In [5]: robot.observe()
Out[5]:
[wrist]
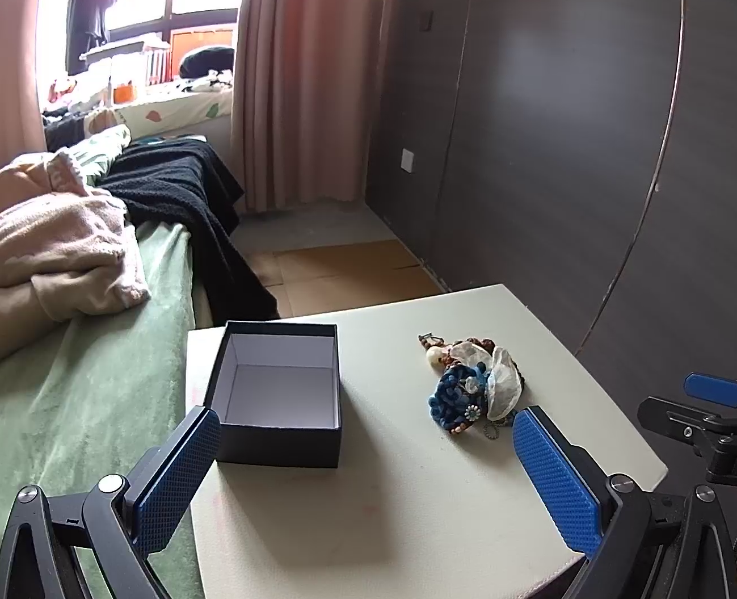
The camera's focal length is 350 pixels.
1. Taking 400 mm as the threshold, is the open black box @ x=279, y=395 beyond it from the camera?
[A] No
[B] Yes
[A]
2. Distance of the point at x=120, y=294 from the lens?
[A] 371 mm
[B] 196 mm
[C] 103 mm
[A]
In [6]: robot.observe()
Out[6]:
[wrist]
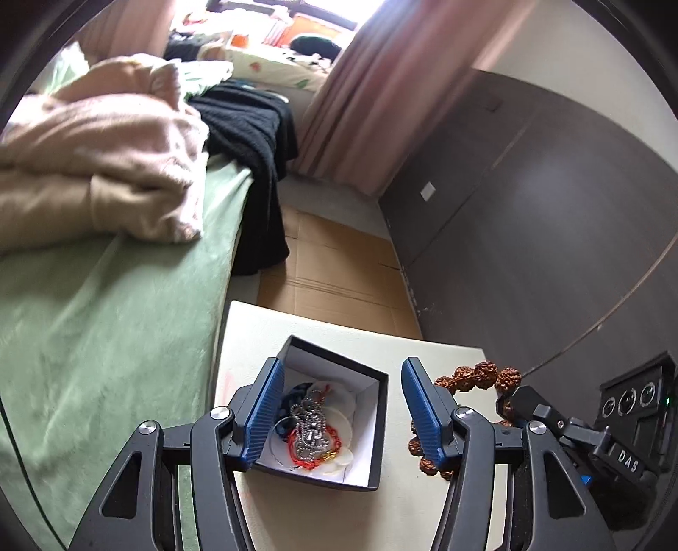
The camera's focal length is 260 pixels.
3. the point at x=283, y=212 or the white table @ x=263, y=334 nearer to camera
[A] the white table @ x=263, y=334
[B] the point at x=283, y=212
[A]
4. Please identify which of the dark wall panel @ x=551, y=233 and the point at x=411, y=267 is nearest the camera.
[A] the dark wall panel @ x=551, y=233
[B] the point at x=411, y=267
[A]
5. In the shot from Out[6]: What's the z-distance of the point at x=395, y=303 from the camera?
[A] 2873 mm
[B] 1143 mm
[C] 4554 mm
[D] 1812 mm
[B]
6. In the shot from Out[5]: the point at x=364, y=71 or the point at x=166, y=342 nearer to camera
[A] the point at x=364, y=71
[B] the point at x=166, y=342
[B]
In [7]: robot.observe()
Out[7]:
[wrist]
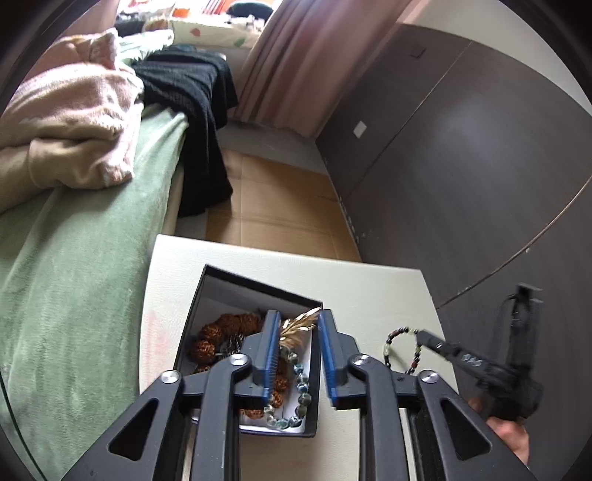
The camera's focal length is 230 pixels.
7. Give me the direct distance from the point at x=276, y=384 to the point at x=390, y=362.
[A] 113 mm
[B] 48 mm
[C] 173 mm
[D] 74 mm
[C]
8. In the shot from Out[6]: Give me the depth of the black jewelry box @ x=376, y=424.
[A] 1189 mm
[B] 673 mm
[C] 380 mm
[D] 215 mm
[D]
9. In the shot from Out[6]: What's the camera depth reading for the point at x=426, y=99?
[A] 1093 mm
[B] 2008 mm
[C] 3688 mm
[A]
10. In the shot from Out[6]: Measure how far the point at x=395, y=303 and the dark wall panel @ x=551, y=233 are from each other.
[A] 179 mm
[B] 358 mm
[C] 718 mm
[C]
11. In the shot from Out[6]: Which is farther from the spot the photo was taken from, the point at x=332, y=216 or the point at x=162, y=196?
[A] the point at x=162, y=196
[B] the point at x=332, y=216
[B]
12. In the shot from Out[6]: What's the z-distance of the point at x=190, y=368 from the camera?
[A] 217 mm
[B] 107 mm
[A]
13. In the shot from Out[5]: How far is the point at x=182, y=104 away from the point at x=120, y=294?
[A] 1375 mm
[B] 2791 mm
[A]
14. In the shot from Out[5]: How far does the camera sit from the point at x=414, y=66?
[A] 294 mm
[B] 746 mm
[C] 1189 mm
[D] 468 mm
[C]
